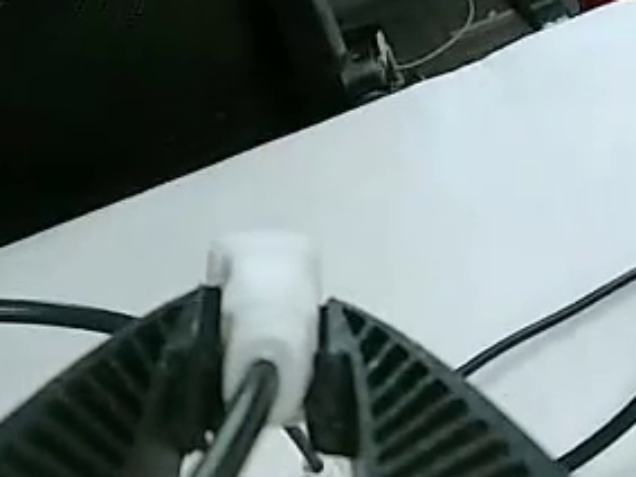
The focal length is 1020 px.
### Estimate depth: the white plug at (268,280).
0.126 m

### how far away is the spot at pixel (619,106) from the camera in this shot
0.415 m

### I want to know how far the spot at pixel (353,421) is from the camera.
0.114 m

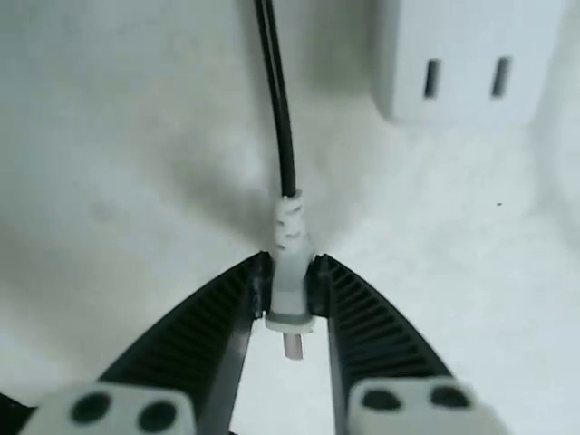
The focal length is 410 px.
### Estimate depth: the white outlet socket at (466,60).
0.076 m

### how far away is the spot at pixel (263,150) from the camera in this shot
0.113 m

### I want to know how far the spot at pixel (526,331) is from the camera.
0.139 m

